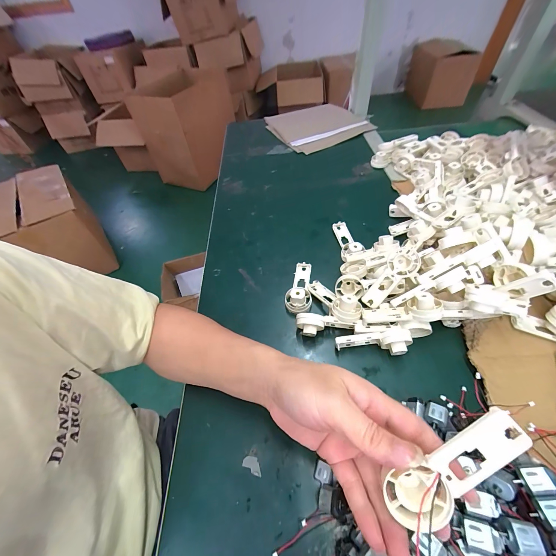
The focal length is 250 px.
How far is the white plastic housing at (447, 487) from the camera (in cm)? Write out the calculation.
Edges: (394, 519), (511, 415)
Real span ≈ 9.7 cm
Span in the image = √((511 - 394)² + (519 - 415)²) = 157 px
Depth = focal length × real span / span in the image = 250 × 9.7 / 157 = 15.4 cm
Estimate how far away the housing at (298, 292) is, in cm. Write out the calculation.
Edges: (297, 263), (298, 313)
Real span ≈ 7.9 cm
Span in the image = √((298 - 297)² + (313 - 263)²) = 50 px
Depth = focal length × real span / span in the image = 250 × 7.9 / 50 = 39.5 cm
